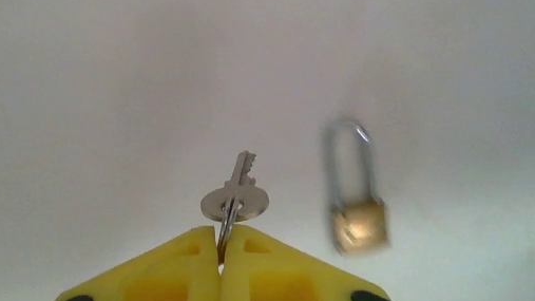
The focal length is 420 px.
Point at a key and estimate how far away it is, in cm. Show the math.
Pixel: (240, 191)
Edge pixels: (226, 182), (263, 212)
Size in the image = sqrt((263 - 226)^2 + (212 - 182)^2) = 48 px
Actual size: about 1.1 cm
Distance = focal length * actual size / size in the image = 420 * 1.1 / 48 = 9.6 cm
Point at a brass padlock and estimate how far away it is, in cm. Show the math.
Pixel: (359, 222)
Edge pixels: (350, 119), (361, 249)
Size in the image = sqrt((361 - 350)^2 + (249 - 119)^2) = 130 px
Actual size: about 7.3 cm
Distance = focal length * actual size / size in the image = 420 * 7.3 / 130 = 23.6 cm
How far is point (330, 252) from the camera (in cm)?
23.9
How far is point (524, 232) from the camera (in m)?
0.255
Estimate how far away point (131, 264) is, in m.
0.074
